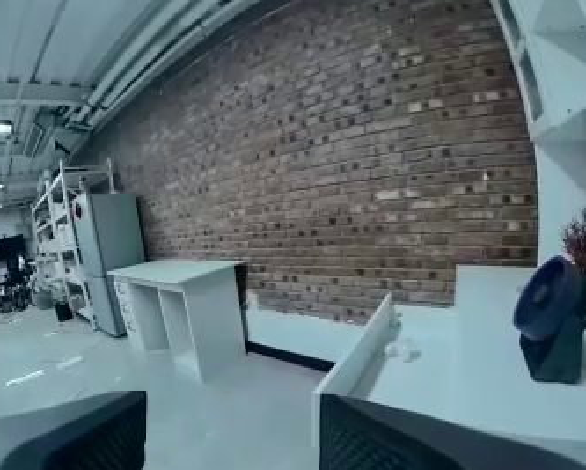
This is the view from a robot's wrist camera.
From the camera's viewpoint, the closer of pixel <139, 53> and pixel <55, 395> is pixel <55, 395>.
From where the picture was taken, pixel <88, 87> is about 2.52 m away.
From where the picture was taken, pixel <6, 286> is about 3.68 m away.
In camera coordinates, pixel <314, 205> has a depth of 1.67 m.
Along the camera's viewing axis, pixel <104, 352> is 1.94 m out.
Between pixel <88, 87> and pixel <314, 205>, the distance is 3.22 m.
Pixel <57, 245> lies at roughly 2.89 m from the camera.
